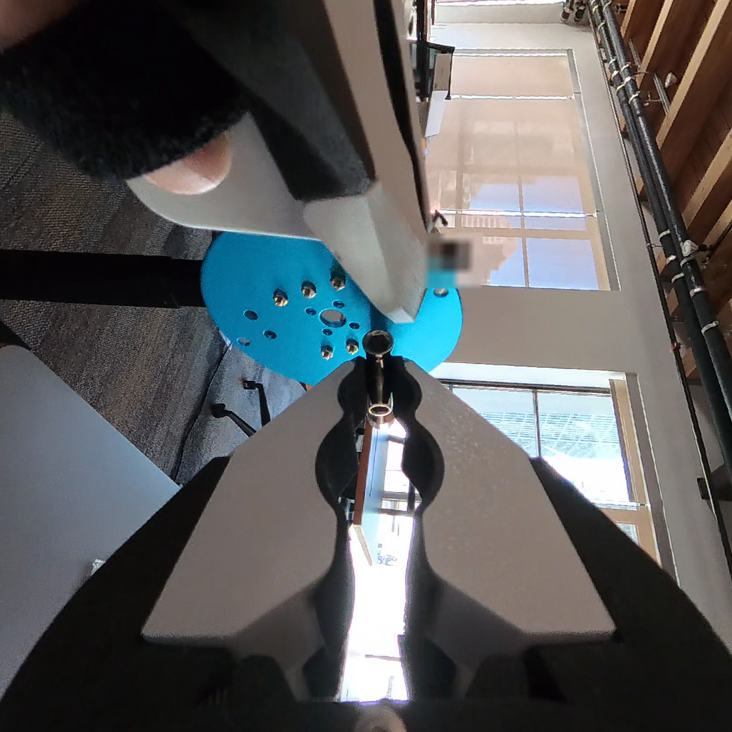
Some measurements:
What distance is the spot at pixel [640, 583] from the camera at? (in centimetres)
6.6
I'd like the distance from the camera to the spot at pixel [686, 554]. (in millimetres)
3215
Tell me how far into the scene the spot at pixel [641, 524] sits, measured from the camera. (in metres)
3.562
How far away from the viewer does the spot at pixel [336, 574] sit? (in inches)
2.8
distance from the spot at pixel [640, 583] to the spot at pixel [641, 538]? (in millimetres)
4285
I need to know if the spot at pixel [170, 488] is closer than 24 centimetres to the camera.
No
